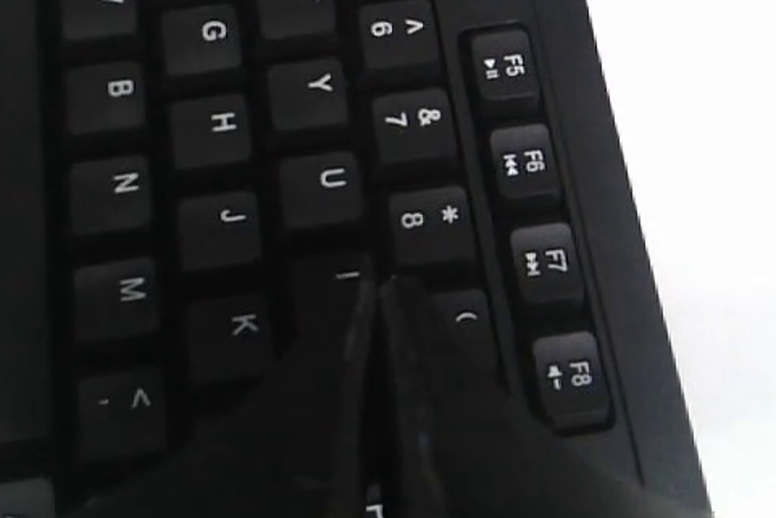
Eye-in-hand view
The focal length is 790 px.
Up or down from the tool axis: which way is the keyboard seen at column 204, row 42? In the gripper's frame, pointing straight at the keyboard seen at column 204, row 42 requires the gripper to move up.
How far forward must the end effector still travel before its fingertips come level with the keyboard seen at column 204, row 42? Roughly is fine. The approach-axis offset between the TCP and the keyboard seen at column 204, row 42 is 5 centimetres.
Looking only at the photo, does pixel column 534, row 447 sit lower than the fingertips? Yep.
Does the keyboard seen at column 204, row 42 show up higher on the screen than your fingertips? Yep.
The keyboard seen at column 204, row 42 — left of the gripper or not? Yep.
